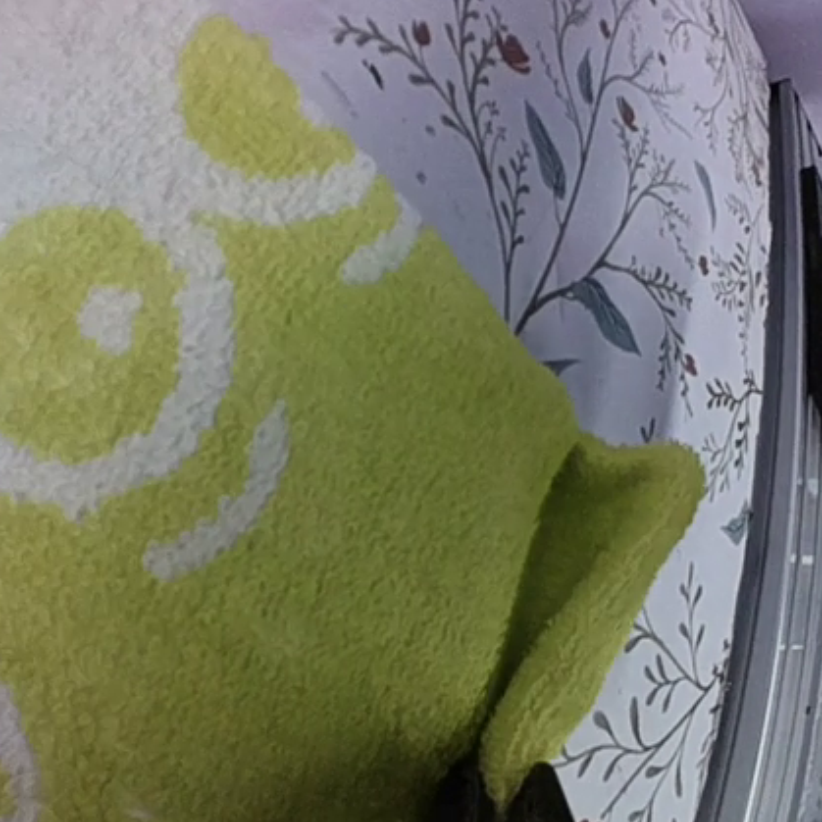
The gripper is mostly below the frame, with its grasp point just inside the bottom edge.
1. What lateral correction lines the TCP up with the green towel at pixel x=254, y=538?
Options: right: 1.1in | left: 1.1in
left: 1.1in
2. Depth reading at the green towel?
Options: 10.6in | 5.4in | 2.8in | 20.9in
2.8in
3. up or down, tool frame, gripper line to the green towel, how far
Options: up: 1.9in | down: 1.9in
up: 1.9in
